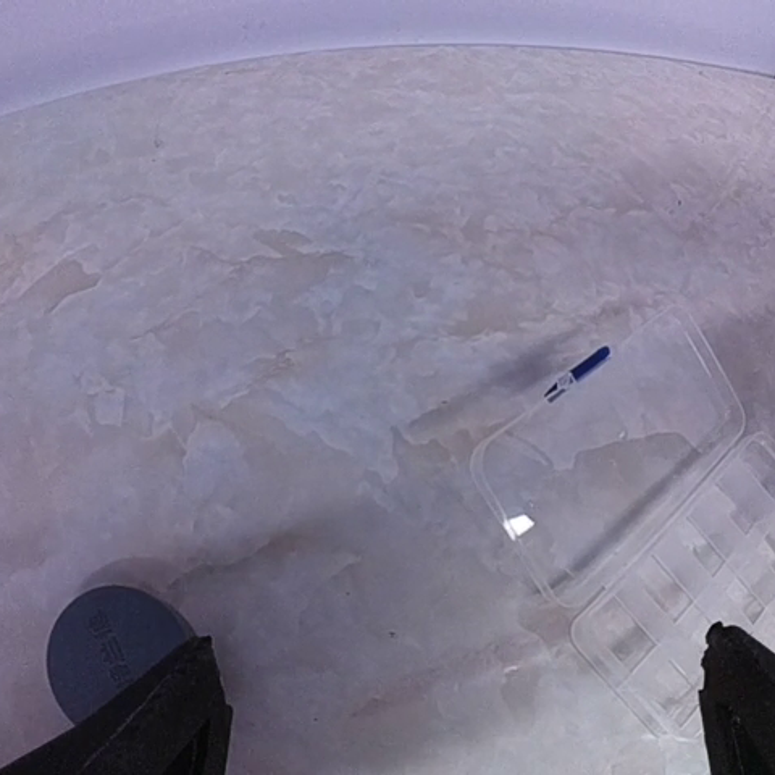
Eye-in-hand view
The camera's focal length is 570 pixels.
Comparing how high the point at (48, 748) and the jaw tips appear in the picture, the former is lower.
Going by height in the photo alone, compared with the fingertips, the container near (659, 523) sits higher.
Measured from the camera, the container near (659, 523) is 8.6 inches away.
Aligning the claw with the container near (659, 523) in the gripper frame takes 3.3 inches to the right and 2.3 inches down.
